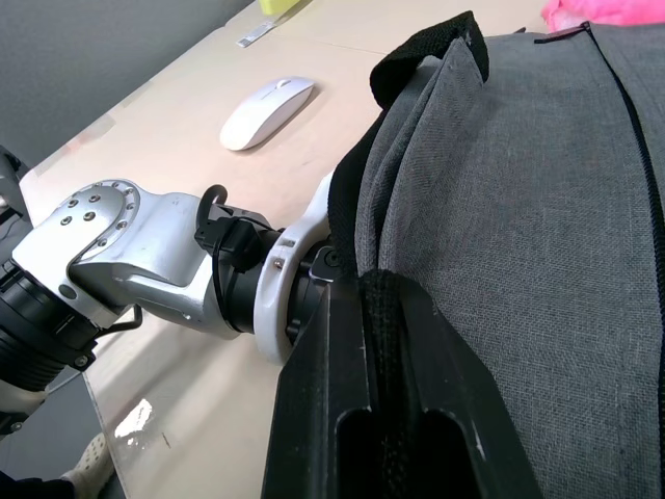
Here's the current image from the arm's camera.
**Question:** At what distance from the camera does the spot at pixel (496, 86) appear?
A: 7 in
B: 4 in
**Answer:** A

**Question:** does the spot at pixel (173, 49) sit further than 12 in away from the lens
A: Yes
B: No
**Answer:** A

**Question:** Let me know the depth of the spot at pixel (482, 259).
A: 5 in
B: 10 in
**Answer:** A

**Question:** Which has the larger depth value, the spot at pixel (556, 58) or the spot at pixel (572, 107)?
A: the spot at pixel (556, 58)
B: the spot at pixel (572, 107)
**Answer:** A

